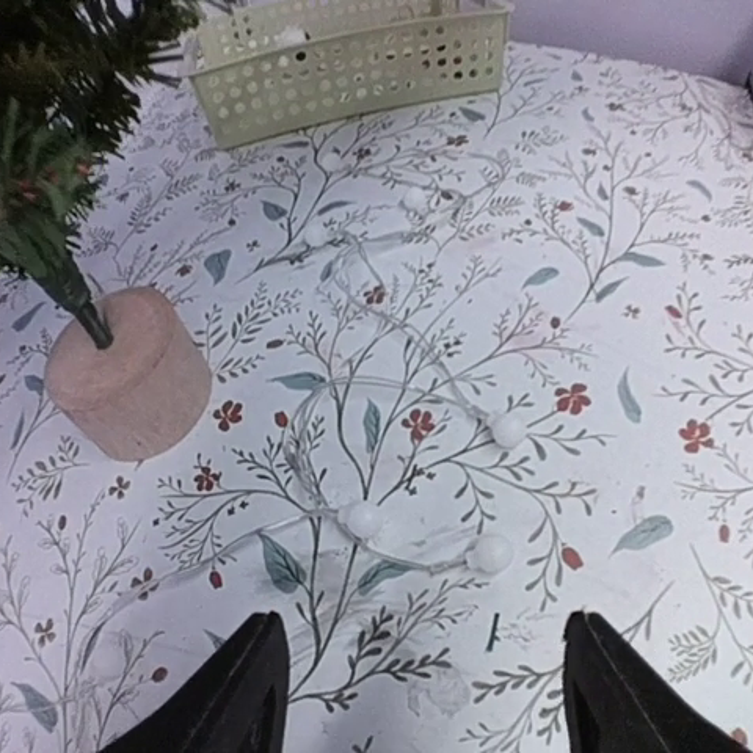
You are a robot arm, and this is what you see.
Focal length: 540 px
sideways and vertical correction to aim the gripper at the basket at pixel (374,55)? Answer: left by 4.4 cm, up by 15.5 cm
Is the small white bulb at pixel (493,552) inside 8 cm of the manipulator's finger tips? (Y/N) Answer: N
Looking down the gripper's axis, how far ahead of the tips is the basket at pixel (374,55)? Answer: about 41.4 cm
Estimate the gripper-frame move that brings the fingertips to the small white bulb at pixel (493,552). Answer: right by 2.6 cm, down by 6.1 cm, forward by 8.4 cm
